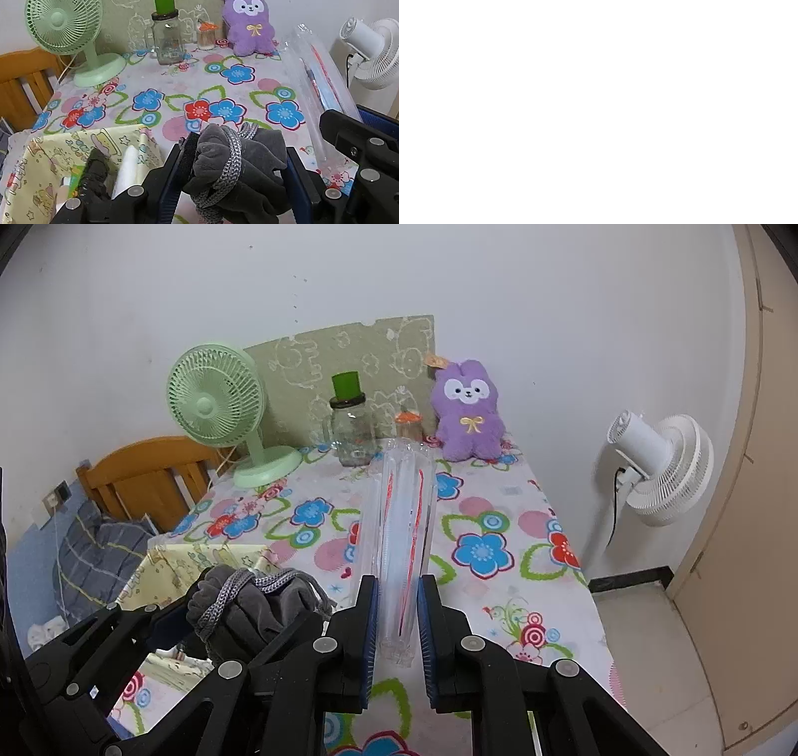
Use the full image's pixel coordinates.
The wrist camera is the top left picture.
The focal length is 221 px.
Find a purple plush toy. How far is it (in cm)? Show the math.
Pixel: (250, 21)
Edge pixels: (224, 25), (268, 18)
Span in pixels = √((268 - 224)² + (25 - 18)²) = 45 px
True span ≈ 13.1 cm
Distance = focal length · true span / span in pixels = 221 · 13.1 / 45 = 64.3 cm
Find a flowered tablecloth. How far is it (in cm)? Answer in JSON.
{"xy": [231, 93], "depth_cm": 47.1}
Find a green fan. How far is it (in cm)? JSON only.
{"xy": [67, 21], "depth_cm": 36.8}
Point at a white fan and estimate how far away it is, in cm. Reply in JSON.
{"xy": [379, 54], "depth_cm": 65.5}
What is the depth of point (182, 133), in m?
0.377
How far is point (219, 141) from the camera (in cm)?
9.6
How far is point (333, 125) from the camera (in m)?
0.113
